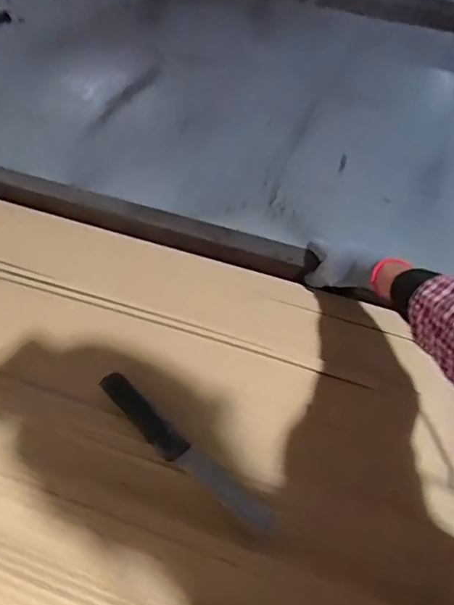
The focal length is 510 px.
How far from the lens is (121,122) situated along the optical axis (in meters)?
1.140

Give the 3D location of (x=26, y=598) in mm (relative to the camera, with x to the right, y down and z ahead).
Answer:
(-171, 253, 435)

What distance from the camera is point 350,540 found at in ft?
1.593

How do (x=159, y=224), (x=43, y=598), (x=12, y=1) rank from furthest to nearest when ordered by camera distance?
1. (x=12, y=1)
2. (x=159, y=224)
3. (x=43, y=598)

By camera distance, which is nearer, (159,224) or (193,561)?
(193,561)

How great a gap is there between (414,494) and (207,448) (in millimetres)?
219

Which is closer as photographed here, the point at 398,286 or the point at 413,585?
the point at 413,585

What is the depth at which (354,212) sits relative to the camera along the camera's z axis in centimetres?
139.5

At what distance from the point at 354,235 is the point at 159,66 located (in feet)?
2.375

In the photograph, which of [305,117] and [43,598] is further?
[305,117]

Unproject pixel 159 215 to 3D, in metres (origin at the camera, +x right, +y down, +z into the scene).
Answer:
(-0.102, -0.132, 0.768)

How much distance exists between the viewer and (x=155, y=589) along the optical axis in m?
0.447

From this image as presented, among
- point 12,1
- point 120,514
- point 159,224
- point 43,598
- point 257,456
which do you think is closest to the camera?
point 43,598

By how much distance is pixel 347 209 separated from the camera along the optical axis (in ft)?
4.475

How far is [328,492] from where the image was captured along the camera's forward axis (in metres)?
0.516

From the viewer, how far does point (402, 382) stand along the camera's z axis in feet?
2.036

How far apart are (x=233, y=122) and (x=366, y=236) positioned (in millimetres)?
665

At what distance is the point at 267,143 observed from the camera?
1177mm

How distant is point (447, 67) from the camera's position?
1.305 m

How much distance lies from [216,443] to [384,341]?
0.266m

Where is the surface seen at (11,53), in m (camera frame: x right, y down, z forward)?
(-0.527, -0.609, 1.231)

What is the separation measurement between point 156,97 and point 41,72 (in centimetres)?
27.4

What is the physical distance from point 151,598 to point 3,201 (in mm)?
599
